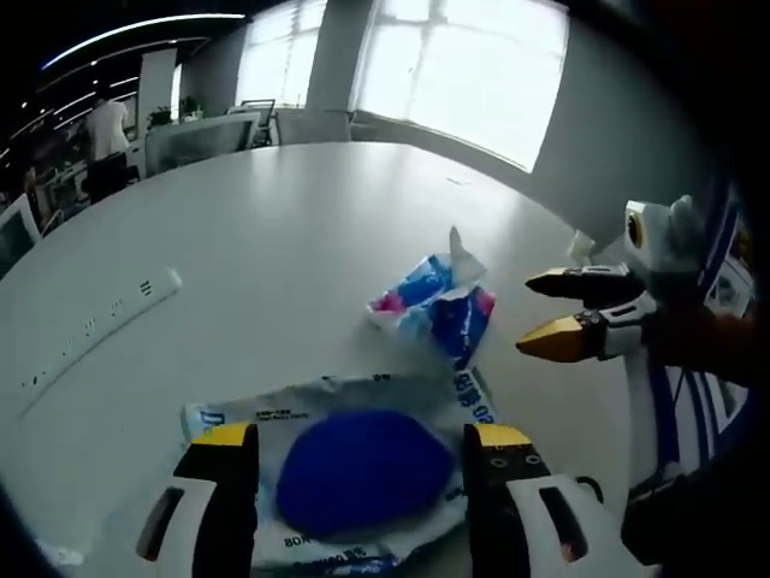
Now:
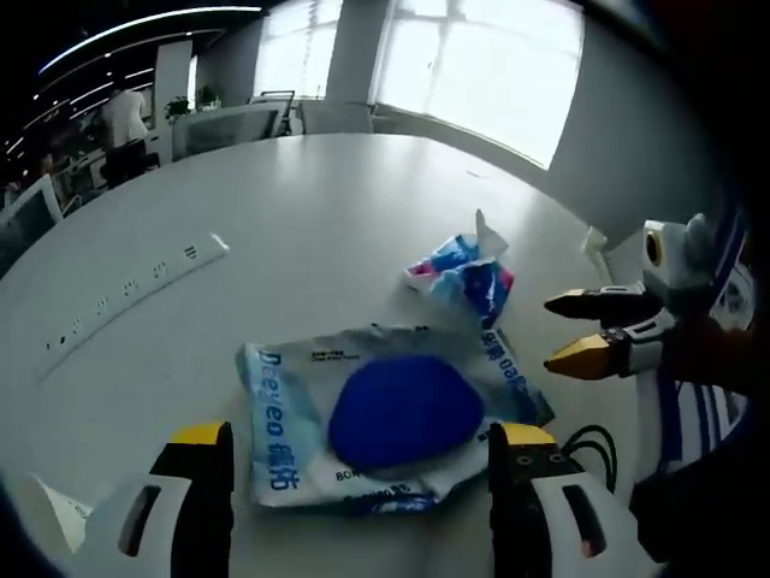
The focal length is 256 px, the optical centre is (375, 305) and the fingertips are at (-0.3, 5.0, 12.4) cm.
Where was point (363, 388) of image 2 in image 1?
[314, 448]
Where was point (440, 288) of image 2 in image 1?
[407, 325]
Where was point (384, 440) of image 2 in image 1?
[335, 506]
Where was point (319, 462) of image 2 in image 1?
[266, 529]
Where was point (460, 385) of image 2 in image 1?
[425, 440]
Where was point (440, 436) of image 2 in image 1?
[400, 500]
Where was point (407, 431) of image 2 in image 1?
[361, 496]
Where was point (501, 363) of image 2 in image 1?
[475, 410]
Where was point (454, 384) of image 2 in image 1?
[418, 439]
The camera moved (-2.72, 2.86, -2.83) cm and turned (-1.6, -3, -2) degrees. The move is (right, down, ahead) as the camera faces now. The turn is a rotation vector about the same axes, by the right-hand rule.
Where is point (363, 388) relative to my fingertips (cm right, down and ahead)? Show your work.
Same point in image 1: (314, 448)
Lens distortion: too large to triangulate
Estimated depth ~ 17.3 cm
Right of the camera ~ -0.8 cm
Down from the camera ~ 5.8 cm
Offset = (right, down, depth) - fingertips = (-0.8, 5.8, 17.3) - (-0.3, 5.0, 12.4) = (-0.5, 0.8, 4.9) cm
Between the fingers? no
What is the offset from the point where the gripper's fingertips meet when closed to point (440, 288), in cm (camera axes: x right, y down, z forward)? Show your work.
Same point in image 1: (407, 325)
Lens distortion: small
With the camera's turn undone = (407, 325) rotated by (1.6, 3, 2) degrees = (420, 319)
Disparity in y = 319 - 288 = 31 px
Pixels from centre = 319 - 305 = 14 px
Depth = (focal length * move down - pixels from centre * move ahead) / disparity = (256 * 2.86 - 14 * (-2.83)) / 31 = (732.16 - (-39.62)) / 31 = 771.78 / 31 = 24.9 cm
Right of the camera ~ 6.5 cm
Down from the camera ~ -1.7 cm
Offset = (right, down, depth) - fingertips = (6.5, -1.7, 24.9) - (-0.3, 5.0, 12.4) = (6.8, -6.7, 12.5) cm
Between the fingers? no
